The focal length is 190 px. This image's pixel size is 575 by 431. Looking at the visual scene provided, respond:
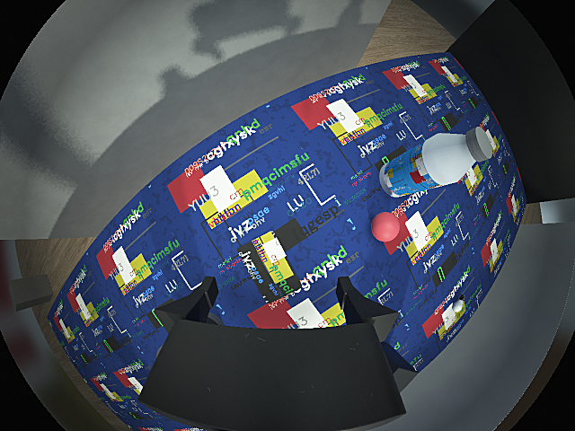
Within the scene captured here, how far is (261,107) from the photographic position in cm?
25.5

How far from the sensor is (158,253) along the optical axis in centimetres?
23.5

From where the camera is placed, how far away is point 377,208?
255 mm

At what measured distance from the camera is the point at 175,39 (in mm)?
248

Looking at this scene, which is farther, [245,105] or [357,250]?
[245,105]

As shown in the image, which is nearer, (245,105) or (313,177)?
(313,177)

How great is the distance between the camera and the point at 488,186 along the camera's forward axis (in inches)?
10.89

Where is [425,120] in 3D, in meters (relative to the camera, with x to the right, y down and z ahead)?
(0.265, -0.182, 0.271)

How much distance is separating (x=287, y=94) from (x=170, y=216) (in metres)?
0.252

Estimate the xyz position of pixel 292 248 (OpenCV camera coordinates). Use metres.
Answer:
(0.006, 0.042, 0.246)

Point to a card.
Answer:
(269, 268)

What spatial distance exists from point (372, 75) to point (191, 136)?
64.8 cm

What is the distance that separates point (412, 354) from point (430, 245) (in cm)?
21.7

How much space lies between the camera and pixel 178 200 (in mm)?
241

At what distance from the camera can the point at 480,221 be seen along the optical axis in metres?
0.269

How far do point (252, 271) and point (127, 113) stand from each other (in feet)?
1.721

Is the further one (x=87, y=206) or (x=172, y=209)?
(x=87, y=206)

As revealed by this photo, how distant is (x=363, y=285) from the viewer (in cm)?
24.8

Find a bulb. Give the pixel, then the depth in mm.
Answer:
(458, 303), 239 mm

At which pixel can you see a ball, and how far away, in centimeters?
[384, 226], 21.7 centimeters

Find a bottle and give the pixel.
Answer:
(435,162)
